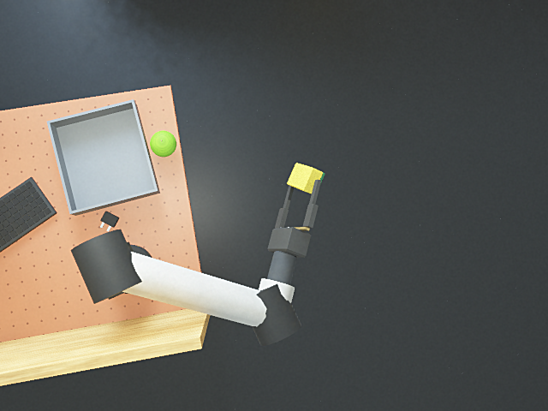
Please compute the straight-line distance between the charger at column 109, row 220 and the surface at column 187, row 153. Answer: Around 0.76 m.
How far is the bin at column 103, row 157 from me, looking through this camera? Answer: Around 1.46 m.
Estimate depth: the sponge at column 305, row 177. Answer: Around 1.22 m.
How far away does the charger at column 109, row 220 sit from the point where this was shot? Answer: Around 1.44 m.
